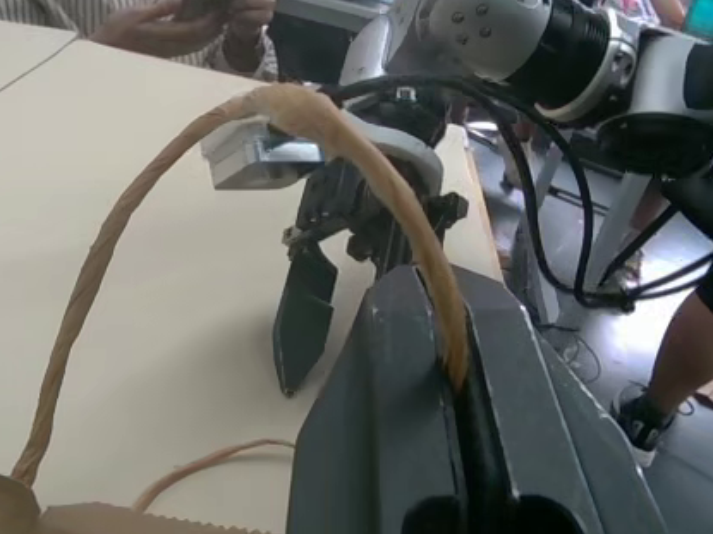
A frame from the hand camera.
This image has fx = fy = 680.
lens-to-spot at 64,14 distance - 35 in.
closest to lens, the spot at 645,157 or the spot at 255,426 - The spot at 255,426.
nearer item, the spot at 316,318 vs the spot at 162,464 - The spot at 162,464.
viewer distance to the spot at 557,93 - 14 in.
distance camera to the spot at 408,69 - 14 in.
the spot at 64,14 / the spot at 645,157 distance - 32 in.
